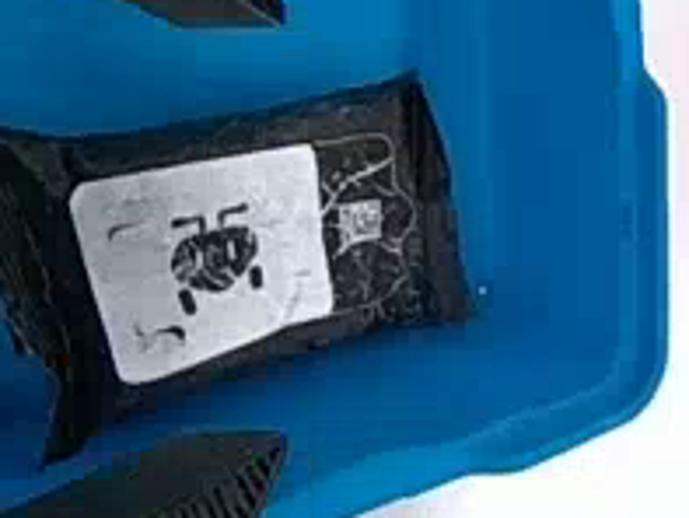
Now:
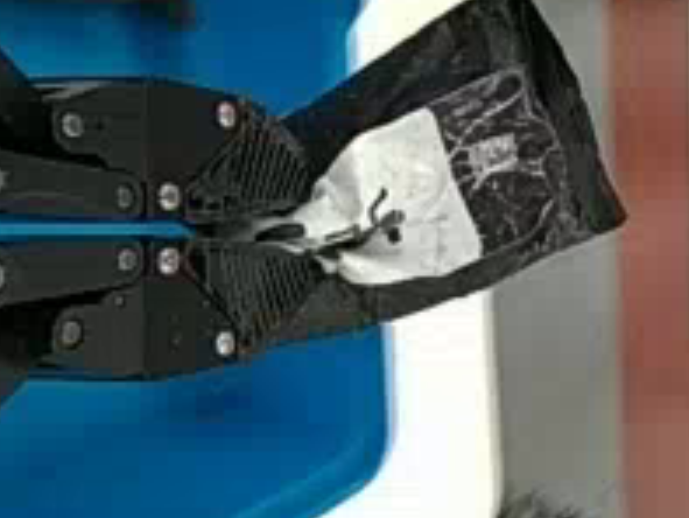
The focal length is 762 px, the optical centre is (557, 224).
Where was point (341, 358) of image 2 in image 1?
[614, 269]
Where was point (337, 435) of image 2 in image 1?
[598, 359]
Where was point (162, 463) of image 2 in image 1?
[411, 365]
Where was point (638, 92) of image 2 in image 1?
out of view
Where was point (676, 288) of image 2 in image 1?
out of view
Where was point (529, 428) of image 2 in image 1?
out of view
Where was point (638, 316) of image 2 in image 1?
out of view
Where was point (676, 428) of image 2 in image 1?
out of view
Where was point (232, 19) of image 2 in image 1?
out of view
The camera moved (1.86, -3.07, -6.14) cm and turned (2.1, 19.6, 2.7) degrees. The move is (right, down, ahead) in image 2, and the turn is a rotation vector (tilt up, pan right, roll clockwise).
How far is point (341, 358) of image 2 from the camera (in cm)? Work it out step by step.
Match in image 1: (614, 269)
Lens distortion: small
Corrected for the turn = (614, 269) rotated by (-2.1, -19.6, -2.7) degrees = (351, 303)
Parallax in y = 303 - 358 = -55 px
Pixels from centre = 303 - 224 = 79 px
Depth = (focal length × move down - pixels from centre × move ahead) / parallax = (762 × (-3.07) - 79 × (-6.14)) / (-55) = (-2339.34 - (-485.06)) / (-55) = -1854.28 / (-55) = 33.7 cm
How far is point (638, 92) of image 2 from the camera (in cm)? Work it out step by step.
Match in image 1: out of view, so can't triangulate
Depth ≈ 268.4 cm
